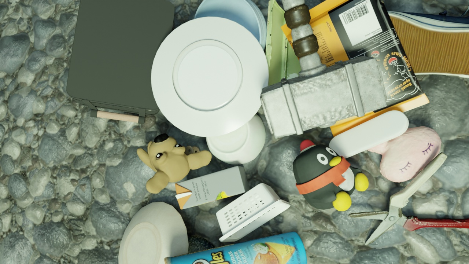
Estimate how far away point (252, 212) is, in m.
0.579
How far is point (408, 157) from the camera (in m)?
0.535
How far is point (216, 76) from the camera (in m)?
0.572
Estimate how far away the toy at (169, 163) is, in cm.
62.8
